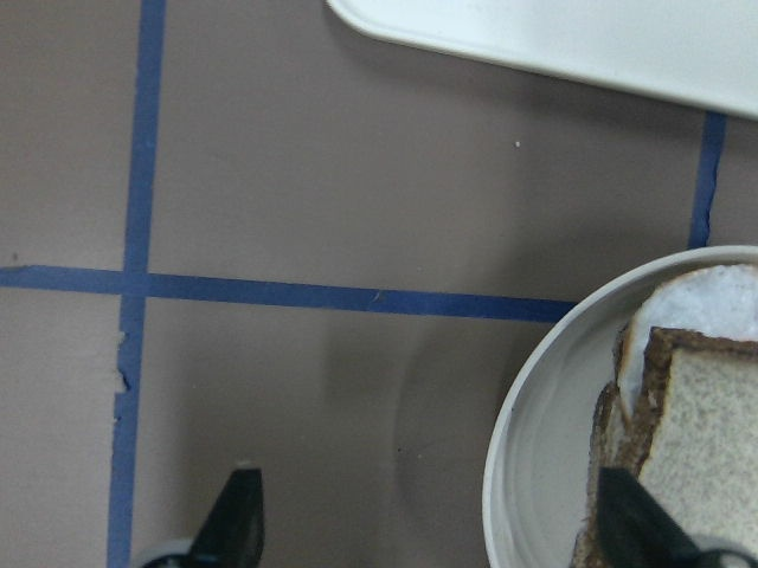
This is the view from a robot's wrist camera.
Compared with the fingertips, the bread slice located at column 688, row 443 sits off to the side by 101 mm to the right.
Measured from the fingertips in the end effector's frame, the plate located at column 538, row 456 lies 55 mm to the right, 25 mm down and 76 mm forward.
